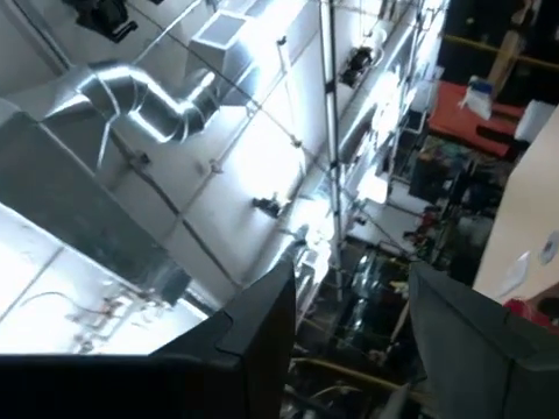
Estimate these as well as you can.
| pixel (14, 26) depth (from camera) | 1.784 meters |
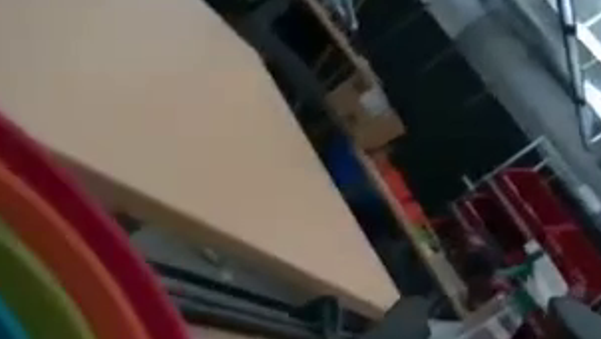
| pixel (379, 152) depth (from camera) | 3.280 meters |
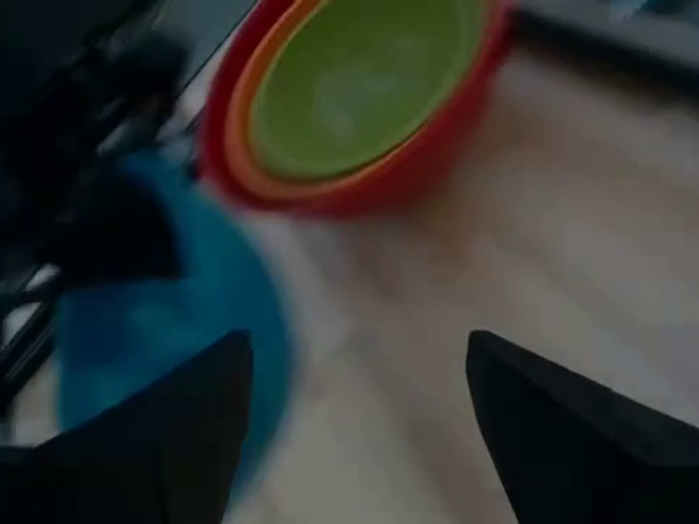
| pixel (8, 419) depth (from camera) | 0.624 meters |
